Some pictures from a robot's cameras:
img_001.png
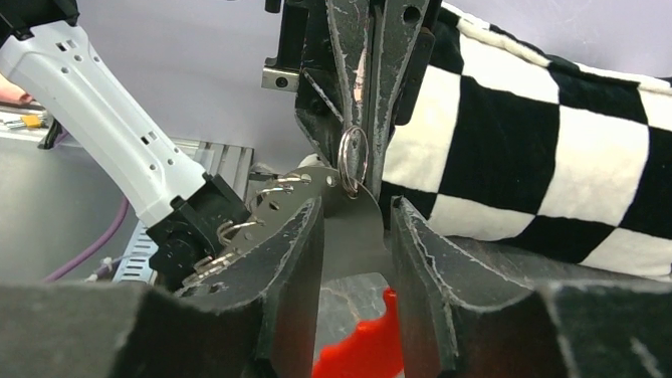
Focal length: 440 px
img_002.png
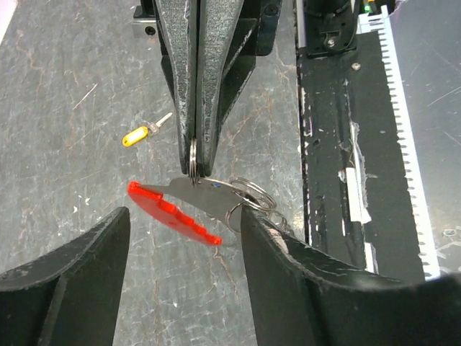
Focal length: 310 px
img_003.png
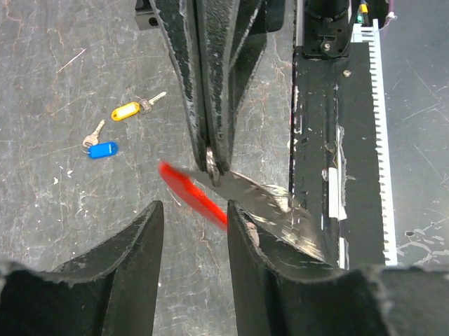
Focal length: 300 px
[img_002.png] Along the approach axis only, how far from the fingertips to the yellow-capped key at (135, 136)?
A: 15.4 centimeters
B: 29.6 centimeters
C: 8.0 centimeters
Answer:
B
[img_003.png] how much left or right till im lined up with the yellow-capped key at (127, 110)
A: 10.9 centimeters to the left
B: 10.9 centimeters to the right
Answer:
A
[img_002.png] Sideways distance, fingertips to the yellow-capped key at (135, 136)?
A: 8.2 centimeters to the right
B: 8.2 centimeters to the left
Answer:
B
